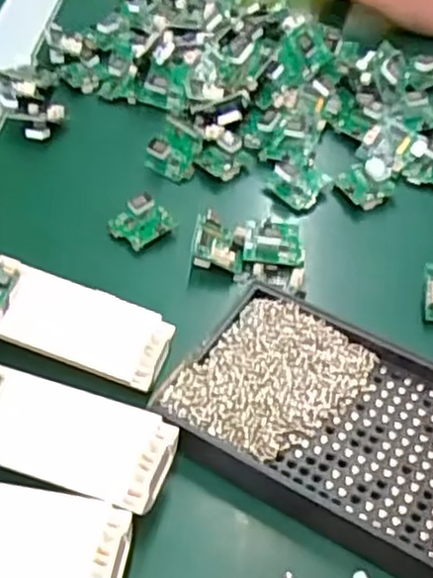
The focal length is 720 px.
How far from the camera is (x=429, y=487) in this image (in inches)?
11.57

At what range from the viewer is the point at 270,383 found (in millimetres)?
316

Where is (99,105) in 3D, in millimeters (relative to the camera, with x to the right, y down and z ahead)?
(-76, -116, 481)

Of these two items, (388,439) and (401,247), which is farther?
(401,247)

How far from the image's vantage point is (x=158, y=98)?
47.7cm

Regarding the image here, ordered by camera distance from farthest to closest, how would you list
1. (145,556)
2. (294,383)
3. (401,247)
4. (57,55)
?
(57,55), (401,247), (294,383), (145,556)

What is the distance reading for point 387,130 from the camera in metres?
0.445

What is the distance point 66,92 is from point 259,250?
0.603 feet

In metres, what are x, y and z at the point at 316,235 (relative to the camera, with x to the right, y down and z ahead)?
(0.056, -0.029, 0.418)

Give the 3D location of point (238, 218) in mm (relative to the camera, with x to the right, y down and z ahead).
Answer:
(13, -40, 436)

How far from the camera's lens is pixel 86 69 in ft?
1.612

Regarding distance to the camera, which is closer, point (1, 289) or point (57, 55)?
point (1, 289)

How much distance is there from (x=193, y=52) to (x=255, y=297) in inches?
8.35

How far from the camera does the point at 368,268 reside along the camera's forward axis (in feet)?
1.361

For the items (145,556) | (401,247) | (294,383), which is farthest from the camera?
(401,247)

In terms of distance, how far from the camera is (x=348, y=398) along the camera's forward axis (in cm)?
32.1

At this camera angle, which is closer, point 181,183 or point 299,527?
point 299,527

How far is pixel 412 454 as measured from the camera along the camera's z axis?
30.4cm

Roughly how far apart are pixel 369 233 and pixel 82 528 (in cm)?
24.4

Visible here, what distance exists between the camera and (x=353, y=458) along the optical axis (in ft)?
0.991

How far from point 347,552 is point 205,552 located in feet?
0.192

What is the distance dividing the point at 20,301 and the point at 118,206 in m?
0.121

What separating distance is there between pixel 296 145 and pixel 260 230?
74mm
